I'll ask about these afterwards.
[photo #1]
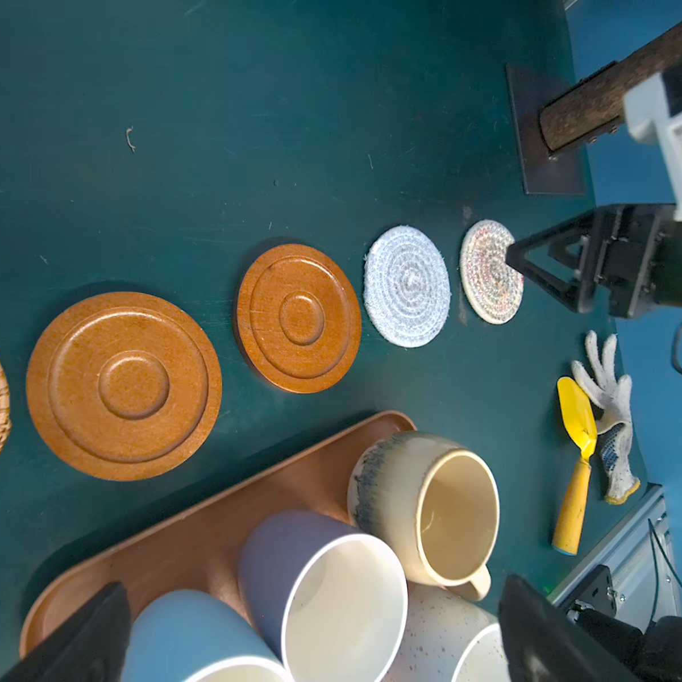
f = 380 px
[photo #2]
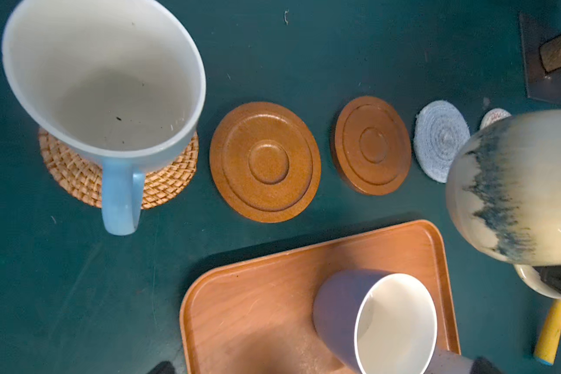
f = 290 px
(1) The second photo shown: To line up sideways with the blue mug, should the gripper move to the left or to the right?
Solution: Right
